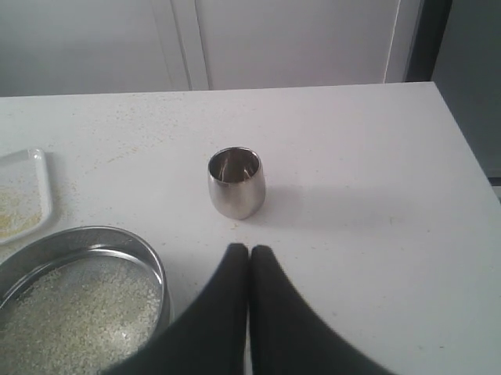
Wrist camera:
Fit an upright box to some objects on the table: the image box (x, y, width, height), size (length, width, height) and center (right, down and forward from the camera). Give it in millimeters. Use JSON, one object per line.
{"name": "silver metal cup", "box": [208, 147, 57, 73], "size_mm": [69, 67, 75], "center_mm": [-17, -2, 506]}

